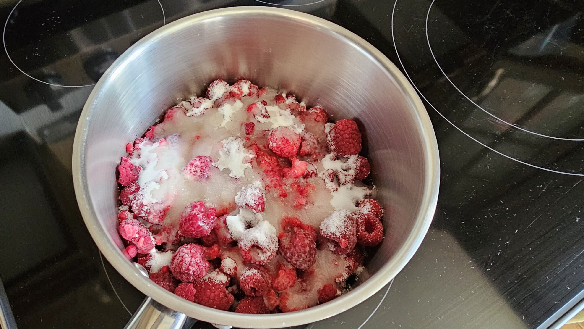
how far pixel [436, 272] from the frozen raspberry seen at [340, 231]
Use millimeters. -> about 54 millimetres
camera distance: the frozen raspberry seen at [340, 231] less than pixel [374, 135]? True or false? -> true
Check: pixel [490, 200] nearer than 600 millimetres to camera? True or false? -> true
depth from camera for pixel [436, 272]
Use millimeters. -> about 256 millimetres
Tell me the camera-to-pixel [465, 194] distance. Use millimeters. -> about 276 millimetres
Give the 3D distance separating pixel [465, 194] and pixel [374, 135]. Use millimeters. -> about 59 millimetres
